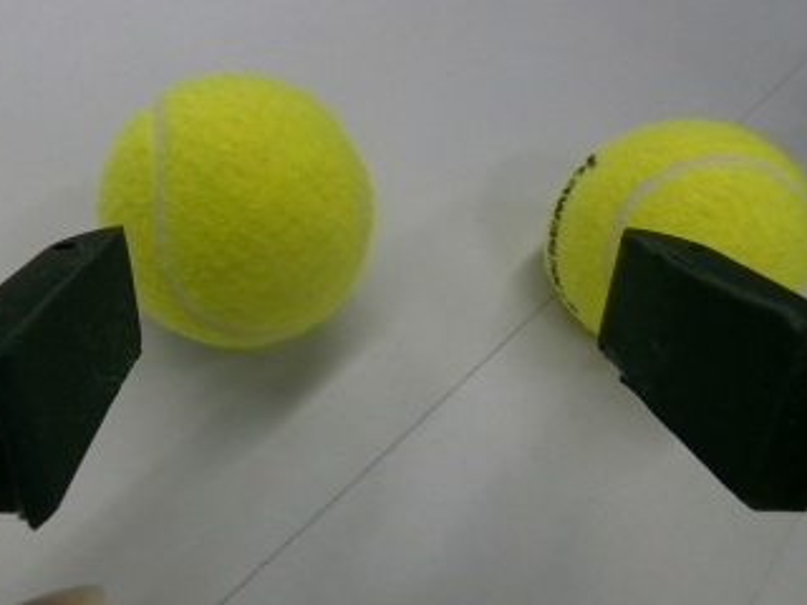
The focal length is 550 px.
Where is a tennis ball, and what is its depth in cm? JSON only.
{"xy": [235, 192], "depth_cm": 10.6}
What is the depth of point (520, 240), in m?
0.19
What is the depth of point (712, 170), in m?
0.13
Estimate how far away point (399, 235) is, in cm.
18.4
